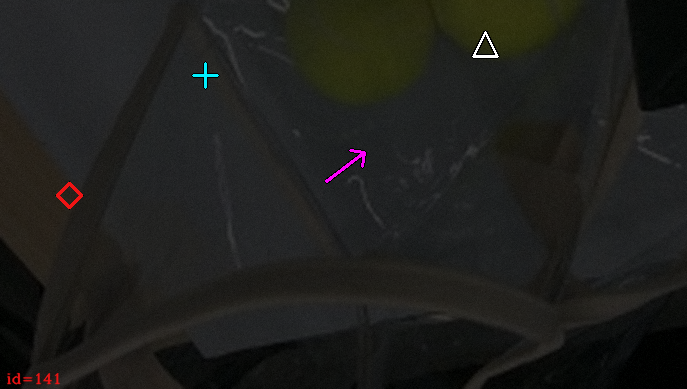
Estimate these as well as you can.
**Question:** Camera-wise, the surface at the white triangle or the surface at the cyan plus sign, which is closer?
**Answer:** The surface at the white triangle.

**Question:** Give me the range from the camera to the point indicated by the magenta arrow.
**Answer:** 38.0 cm.

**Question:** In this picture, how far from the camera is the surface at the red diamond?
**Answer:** 44.8 cm.

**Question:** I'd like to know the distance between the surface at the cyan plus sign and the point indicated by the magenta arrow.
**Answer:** 9.8 cm.

